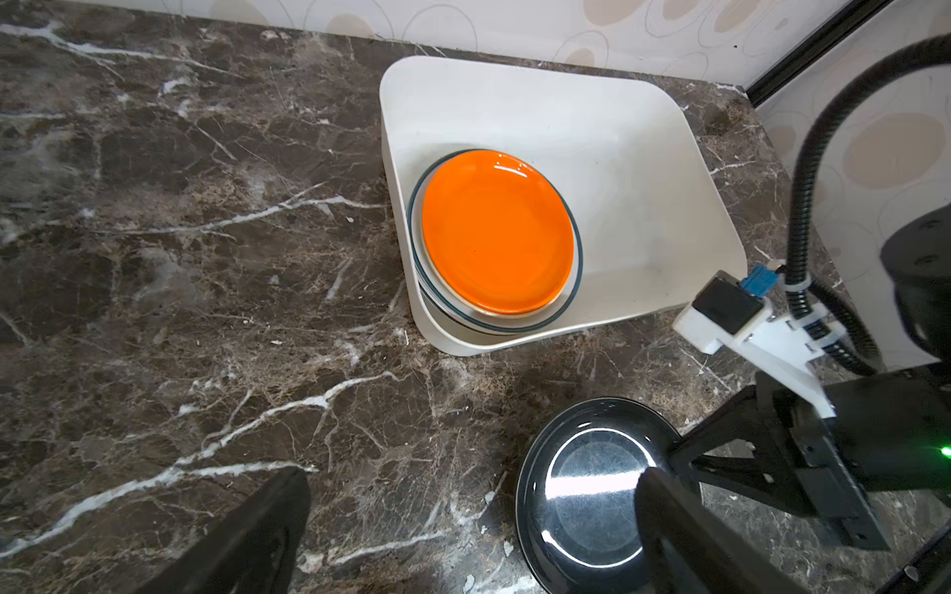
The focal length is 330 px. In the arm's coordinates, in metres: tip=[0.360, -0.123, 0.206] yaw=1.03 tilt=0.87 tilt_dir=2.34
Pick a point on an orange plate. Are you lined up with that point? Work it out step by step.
Orange plate: pixel (497, 223)
Spot straight below the gripper: (396, 452)
Gap right in the image: about 0.075 m
Gap up in the image: about 0.184 m
Image right, in the arm's axes = (cos(yaw), sin(yaw)) = (cos(1.03), sin(1.03)) = (0.515, 0.857)
Image up, in the arm's axes = (-sin(yaw), cos(yaw)) = (-0.857, 0.515)
Move = gap right * image right + gap up * image up = 0.075 * (0.515, 0.857) + 0.184 * (-0.857, 0.515) = (-0.119, 0.159) m
Goal = tip + move = (0.360, -0.123) + (-0.119, 0.159) = (0.241, 0.036) m
Length of the move = sqrt((-0.119)^2 + 0.159^2) = 0.199 m
Lined up (within 0.02 m)? 0.199 >= 0.02, so no
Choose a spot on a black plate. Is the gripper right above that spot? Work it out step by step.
Black plate: pixel (589, 456)
Spot straight below the gripper: (396, 452)
Gap right in the image: about 0.170 m
Gap up in the image: about -0.007 m
Image right, in the arm's axes = (cos(yaw), sin(yaw)) = (cos(1.03), sin(1.03)) = (0.515, 0.857)
Image up, in the arm's axes = (-sin(yaw), cos(yaw)) = (-0.857, 0.515)
Move = gap right * image right + gap up * image up = 0.170 * (0.515, 0.857) + (-0.007) * (-0.857, 0.515) = (0.094, 0.142) m
Goal = tip + move = (0.360, -0.123) + (0.094, 0.142) = (0.454, 0.019) m
Length of the move = sqrt(0.094^2 + 0.142^2) = 0.170 m
Lined up (within 0.02 m)? 0.170 >= 0.02, so no
